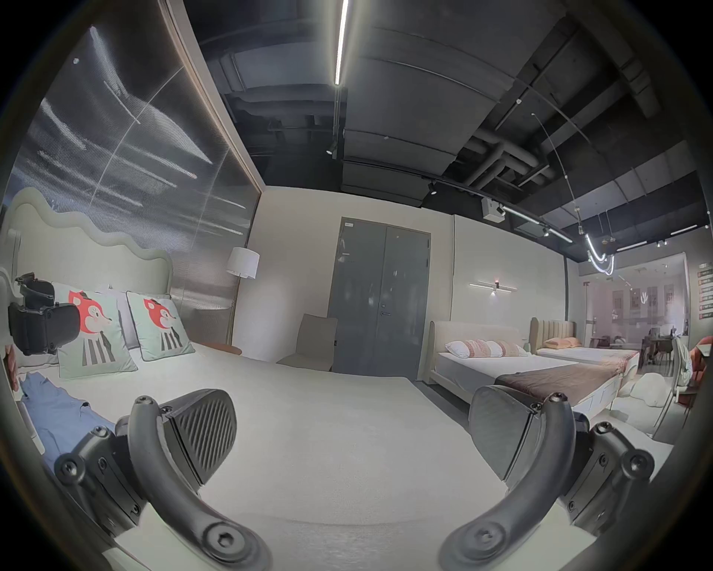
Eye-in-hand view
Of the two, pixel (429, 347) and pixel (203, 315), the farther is pixel (429, 347).
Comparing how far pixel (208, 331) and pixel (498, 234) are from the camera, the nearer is pixel (208, 331).
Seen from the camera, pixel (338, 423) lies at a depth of 0.7m.
